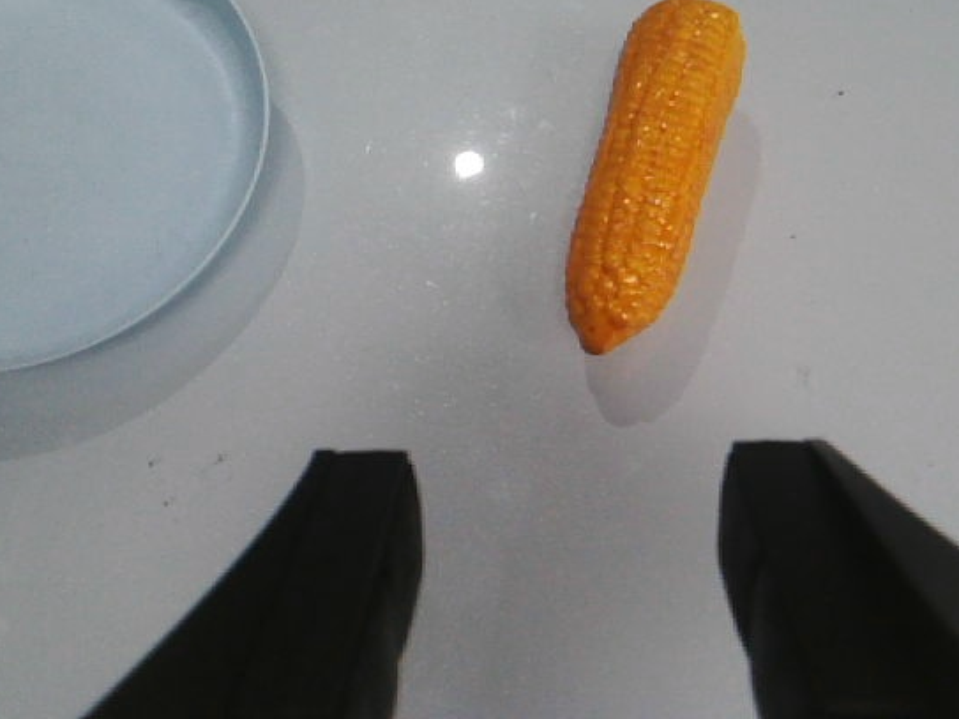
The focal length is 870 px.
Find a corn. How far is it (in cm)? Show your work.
Position in the image: (675, 87)
Endpoints: (594, 161), (703, 191)
Apparent span = √((703 - 594)² + (191 - 161)²) = 113 px
Physical span ≈ 3.8 cm
Distance = focal length · physical span / apparent span = 870 · 3.8 / 113 = 29.3 cm
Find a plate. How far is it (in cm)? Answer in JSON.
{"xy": [129, 101], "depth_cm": 36.4}
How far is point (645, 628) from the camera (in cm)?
26.7
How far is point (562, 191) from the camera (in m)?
0.332
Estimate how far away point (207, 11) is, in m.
0.375
